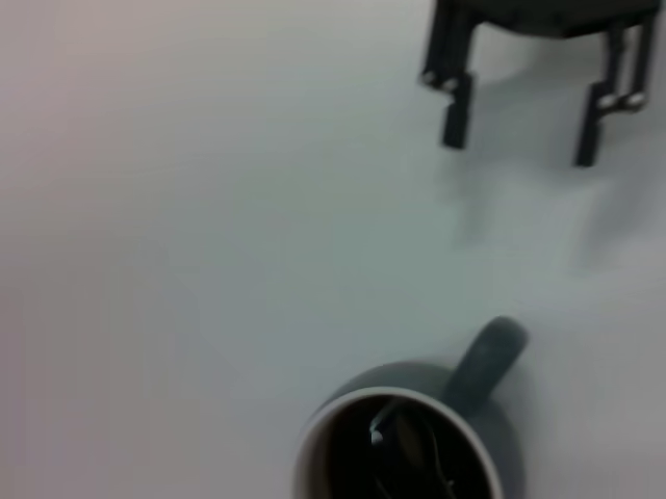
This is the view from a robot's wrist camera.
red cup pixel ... not found
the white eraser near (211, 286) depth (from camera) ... not in view
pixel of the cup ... (489, 355)
